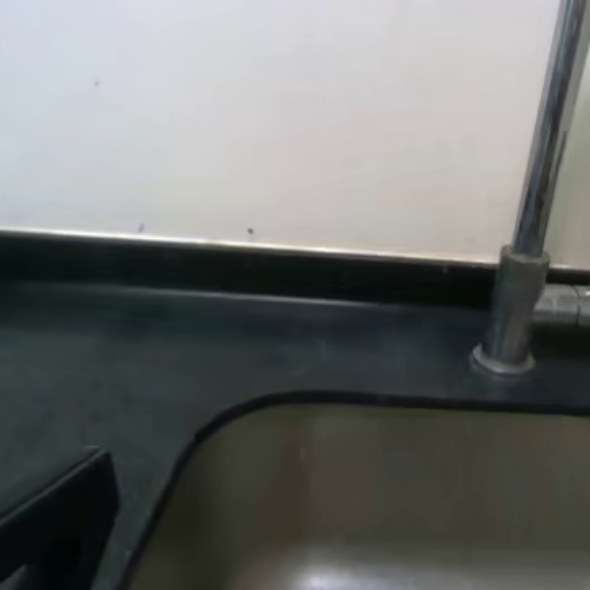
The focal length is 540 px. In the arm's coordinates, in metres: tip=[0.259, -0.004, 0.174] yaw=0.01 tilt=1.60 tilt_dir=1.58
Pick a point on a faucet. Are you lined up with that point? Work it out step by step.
Faucet: pixel (530, 302)
Spot straight below the gripper: below the image
Error right in the image ~ 0.113 m
Error up in the image ~ 0.285 m
Image right, in the arm's axes = (cos(yaw), sin(yaw)) = (cos(0.01), sin(0.01)) = (1.000, 0.010)
Image up, in the arm's axes = (-sin(yaw), cos(yaw)) = (-0.010, 1.000)
Move = error right * image right + error up * image up = 0.113 * (1.000, 0.010) + 0.285 * (-0.010, 1.000) = (0.110, 0.286) m
Goal = tip + move = (0.259, -0.004) + (0.110, 0.286) = (0.369, 0.282) m
Length of the move = sqrt(0.110**2 + 0.286**2) = 0.306 m
Lined up (within 0.02 m)? 0.306 >= 0.02, so no
